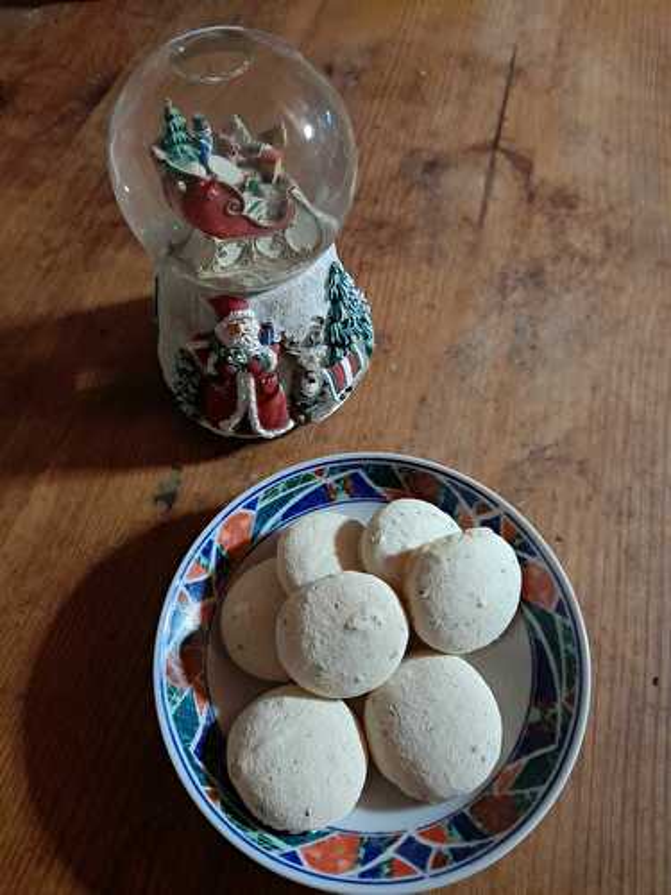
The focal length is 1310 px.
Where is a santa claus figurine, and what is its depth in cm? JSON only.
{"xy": [242, 376], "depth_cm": 45.4}
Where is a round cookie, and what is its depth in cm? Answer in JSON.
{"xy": [433, 727], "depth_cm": 40.2}
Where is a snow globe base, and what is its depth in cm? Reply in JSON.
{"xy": [263, 348], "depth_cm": 44.8}
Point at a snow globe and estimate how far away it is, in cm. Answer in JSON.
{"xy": [242, 228], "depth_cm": 43.5}
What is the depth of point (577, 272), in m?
0.54
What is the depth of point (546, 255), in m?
0.54
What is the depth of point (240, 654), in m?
0.43
